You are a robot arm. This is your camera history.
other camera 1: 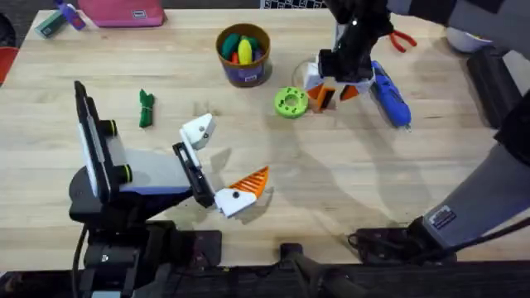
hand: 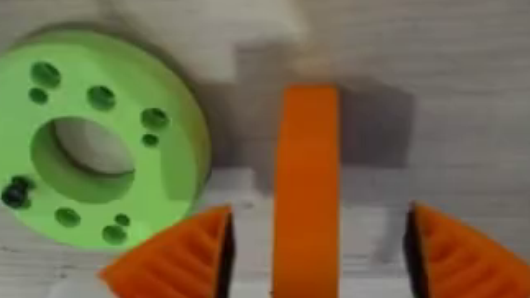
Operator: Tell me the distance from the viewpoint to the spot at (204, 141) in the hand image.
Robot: Roughly 23.0 cm
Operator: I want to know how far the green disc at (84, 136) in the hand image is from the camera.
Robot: Roughly 24.4 cm
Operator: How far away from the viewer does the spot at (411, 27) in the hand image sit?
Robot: Roughly 21.0 cm
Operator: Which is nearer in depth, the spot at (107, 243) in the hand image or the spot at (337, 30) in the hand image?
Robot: The spot at (337, 30) in the hand image
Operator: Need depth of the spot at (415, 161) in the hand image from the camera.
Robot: Roughly 23.6 cm
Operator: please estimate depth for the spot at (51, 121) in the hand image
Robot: Roughly 24.0 cm
